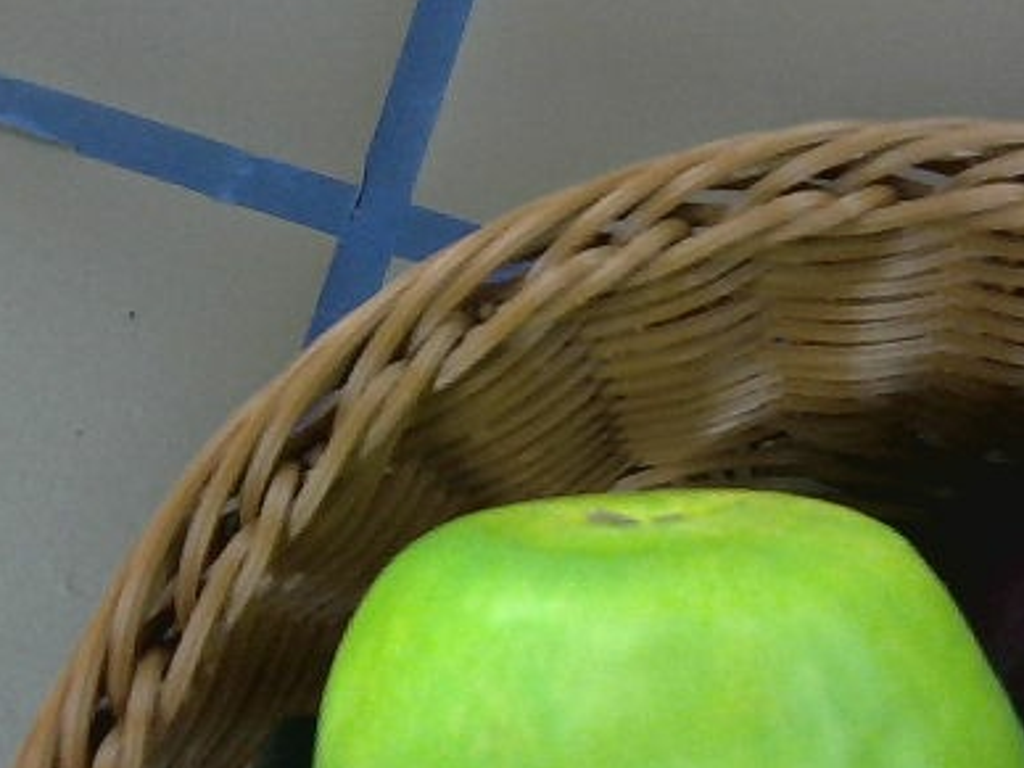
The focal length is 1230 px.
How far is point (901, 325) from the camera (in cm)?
18.4
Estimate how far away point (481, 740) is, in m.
0.140
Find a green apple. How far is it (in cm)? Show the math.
Location: (684, 735)
Endpoints: (320, 717), (1014, 717)
Size in the image = 1014 - 320 = 694 px
Physical size ≈ 8.4 cm
Distance from the camera = focal length · physical size / size in the image = 1230 · 8.4 / 694 = 14.9 cm
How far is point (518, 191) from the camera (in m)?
0.224
